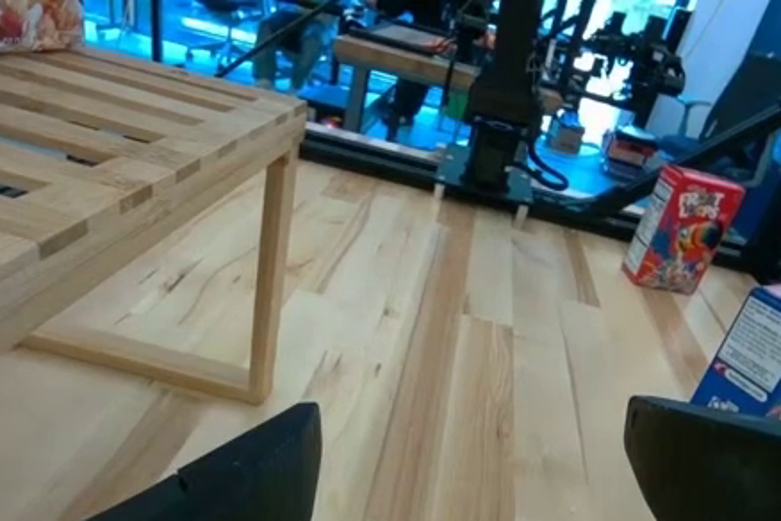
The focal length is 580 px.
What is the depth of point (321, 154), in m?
0.770
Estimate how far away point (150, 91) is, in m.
0.221
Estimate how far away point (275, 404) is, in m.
0.344
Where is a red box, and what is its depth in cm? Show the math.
Pixel: (696, 198)
Opposite edges: (658, 288), (706, 175)
Size in the image = sqrt((706 - 658)**2 + (288 - 175)**2) = 123 px
Physical size ~ 12.9 cm
Depth = focal length * physical size / size in the image = 580 * 12.9 / 123 = 60.8 cm
